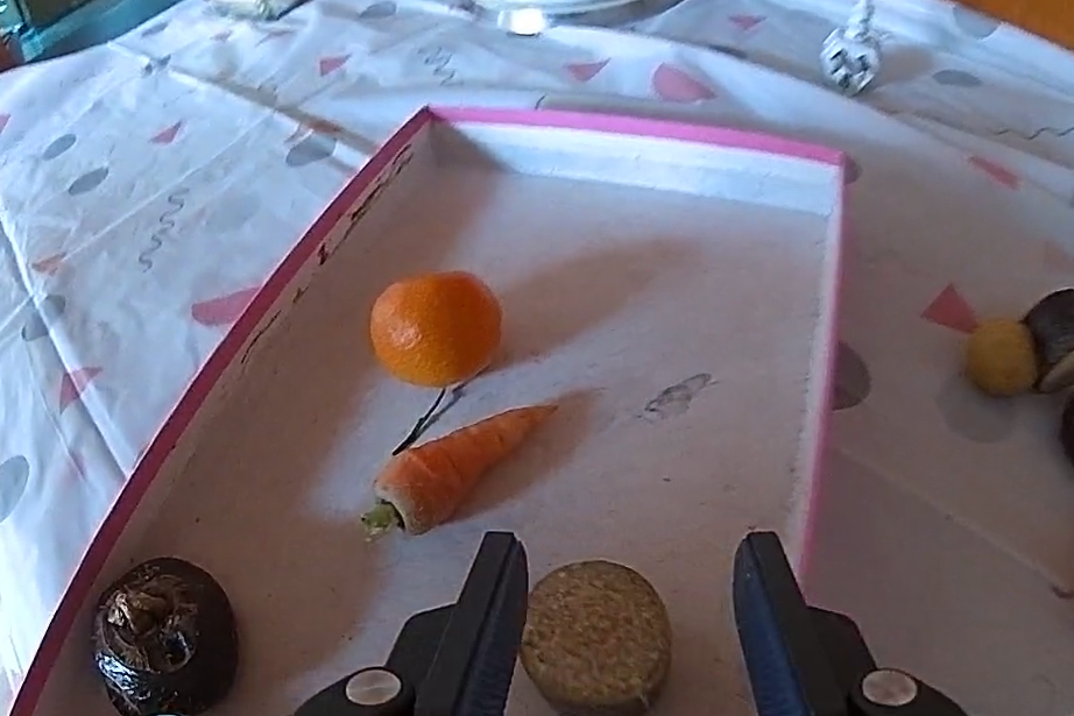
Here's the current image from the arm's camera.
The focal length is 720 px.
If I poke the right side of the dark fruit at (162, 623), as seen in the image, does it move closer to the orange at (433, 323)? Answer: no
If a plate must go to the right of both the orange at (433, 323) and the dark fruit at (162, 623) in the image, which one must it go beside, the dark fruit at (162, 623) or the orange at (433, 323)? Answer: the orange
